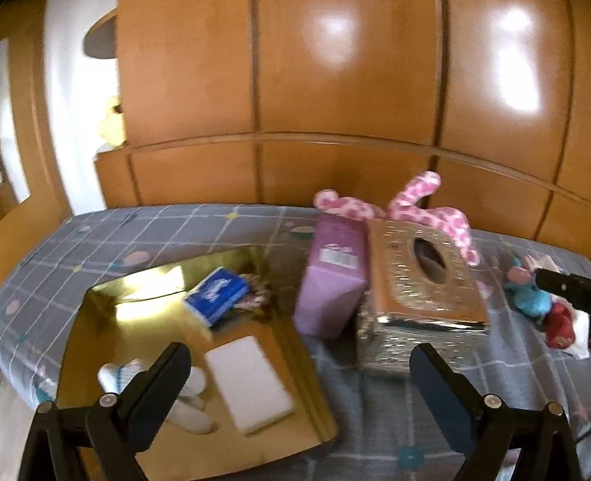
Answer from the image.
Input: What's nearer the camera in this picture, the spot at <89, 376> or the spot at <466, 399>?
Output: spot at <466, 399>
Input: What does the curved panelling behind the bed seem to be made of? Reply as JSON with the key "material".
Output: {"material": "wood"}
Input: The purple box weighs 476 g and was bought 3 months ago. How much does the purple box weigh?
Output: 476 g
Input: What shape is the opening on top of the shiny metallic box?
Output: Oval
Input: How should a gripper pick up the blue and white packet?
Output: Gently, without squashing it
